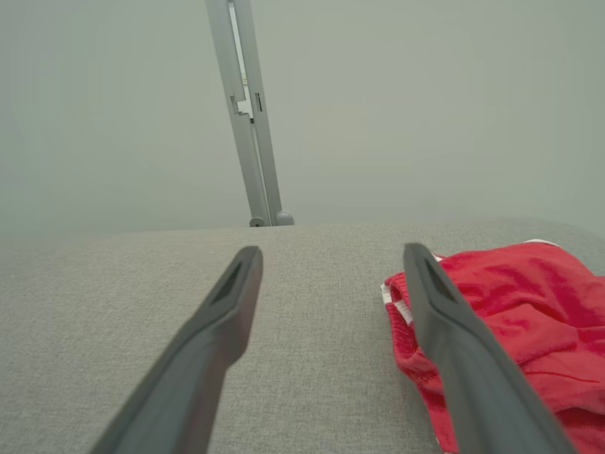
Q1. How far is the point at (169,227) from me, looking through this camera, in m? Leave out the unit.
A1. 0.873

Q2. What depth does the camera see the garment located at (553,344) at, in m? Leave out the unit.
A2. 0.189

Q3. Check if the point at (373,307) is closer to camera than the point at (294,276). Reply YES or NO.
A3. YES

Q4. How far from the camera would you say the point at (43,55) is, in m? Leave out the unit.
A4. 0.722

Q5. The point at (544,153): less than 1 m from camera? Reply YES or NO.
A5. YES

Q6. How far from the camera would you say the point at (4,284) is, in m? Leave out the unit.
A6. 0.431

